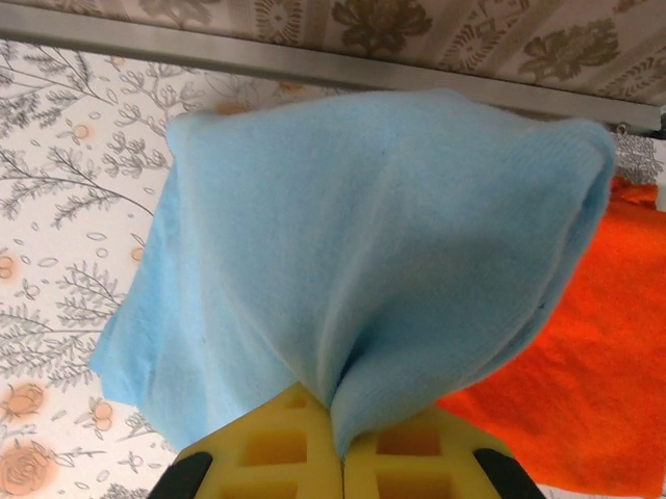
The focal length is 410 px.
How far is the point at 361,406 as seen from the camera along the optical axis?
0.071 meters

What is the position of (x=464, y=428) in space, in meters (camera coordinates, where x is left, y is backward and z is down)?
(-0.022, -0.069, 0.031)

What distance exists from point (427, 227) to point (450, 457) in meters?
0.040

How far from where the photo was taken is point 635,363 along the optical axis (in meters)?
0.275

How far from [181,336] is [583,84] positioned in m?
0.356

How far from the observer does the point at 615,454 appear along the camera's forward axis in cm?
26.5

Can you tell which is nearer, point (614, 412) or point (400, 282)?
point (400, 282)

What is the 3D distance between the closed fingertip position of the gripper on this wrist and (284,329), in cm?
2.2

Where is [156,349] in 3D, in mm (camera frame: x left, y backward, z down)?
(96, -217, 54)

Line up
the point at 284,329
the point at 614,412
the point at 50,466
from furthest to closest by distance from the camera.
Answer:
the point at 614,412, the point at 50,466, the point at 284,329

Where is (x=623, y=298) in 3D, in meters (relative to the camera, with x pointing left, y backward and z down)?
(-0.198, -0.277, 0.034)

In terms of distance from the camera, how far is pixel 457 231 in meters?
0.075

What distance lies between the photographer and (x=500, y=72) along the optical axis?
32.2 centimetres

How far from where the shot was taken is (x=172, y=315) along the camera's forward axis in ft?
0.694

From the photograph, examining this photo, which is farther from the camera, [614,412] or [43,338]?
[614,412]

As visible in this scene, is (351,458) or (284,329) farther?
(284,329)

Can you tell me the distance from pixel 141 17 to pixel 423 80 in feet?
0.694

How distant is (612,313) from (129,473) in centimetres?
33.0

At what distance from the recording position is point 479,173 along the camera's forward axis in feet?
0.249

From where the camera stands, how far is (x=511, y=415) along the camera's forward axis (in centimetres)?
25.4

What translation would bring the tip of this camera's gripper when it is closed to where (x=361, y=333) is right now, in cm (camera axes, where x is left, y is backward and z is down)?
(-0.4, 1.2, -1.9)

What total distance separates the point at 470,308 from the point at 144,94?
0.275m

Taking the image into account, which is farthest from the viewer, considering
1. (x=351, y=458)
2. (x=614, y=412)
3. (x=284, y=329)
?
(x=614, y=412)

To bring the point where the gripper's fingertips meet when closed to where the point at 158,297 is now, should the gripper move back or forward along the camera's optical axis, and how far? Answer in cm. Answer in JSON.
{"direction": "forward", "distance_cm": 12.3}

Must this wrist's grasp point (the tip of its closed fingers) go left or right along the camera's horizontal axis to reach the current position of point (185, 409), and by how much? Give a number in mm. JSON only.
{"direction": "left", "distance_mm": 76}

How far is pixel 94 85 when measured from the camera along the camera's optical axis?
26.6 centimetres
